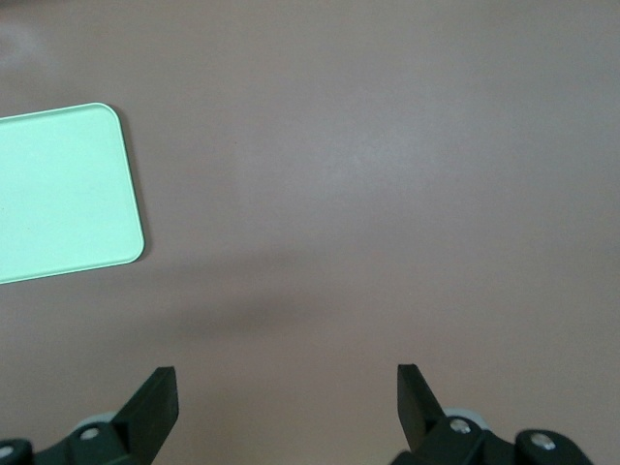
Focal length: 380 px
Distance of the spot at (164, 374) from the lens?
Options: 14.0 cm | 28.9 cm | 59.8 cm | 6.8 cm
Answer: 14.0 cm
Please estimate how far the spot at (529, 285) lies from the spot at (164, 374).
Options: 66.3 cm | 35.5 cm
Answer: 66.3 cm
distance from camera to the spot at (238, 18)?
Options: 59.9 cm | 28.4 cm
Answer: 59.9 cm
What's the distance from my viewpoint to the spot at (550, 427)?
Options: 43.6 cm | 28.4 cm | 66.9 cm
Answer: 66.9 cm
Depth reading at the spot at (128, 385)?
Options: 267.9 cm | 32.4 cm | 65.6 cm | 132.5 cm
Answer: 65.6 cm
